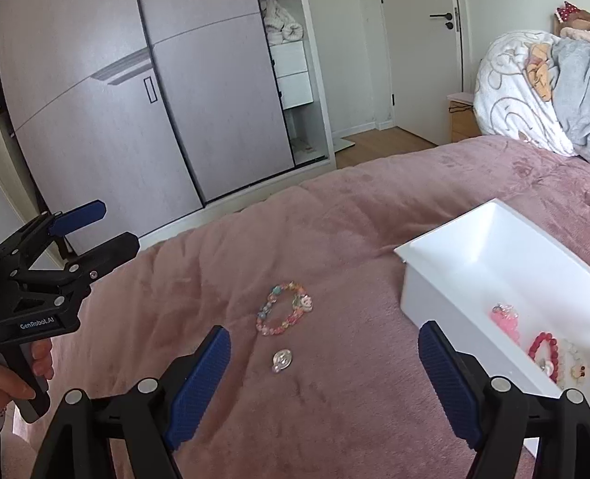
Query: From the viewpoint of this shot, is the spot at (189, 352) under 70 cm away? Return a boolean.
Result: true
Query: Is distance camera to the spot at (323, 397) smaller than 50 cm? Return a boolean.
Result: true
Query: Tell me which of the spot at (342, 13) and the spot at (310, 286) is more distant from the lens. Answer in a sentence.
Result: I'd go with the spot at (342, 13).
